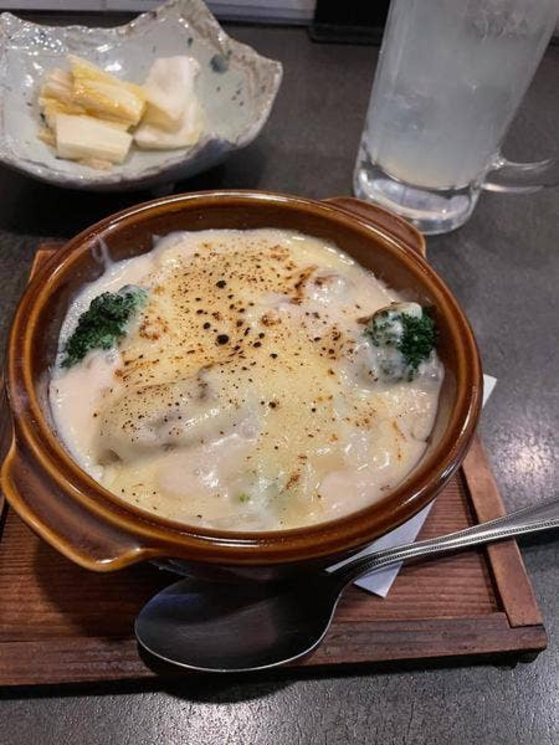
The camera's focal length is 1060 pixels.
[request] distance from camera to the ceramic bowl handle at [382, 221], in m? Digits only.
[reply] 0.422
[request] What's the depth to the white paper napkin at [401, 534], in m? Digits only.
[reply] 0.369
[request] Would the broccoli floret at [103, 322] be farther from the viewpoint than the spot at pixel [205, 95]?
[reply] no
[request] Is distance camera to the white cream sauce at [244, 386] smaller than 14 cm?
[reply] no
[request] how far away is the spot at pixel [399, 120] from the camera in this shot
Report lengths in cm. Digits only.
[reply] 48.5
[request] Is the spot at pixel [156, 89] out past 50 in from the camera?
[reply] no
